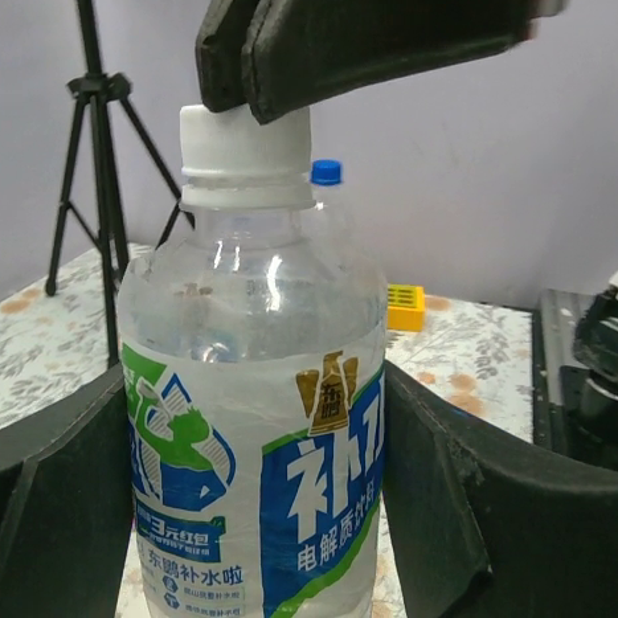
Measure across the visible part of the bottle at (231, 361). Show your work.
Actual size ≈ 5.7 cm
Edge pixels: (123, 361), (381, 361)
Size in pixels = 381 - 123 = 258 px
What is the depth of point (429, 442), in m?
0.094
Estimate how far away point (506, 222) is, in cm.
71.4
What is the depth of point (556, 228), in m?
0.694
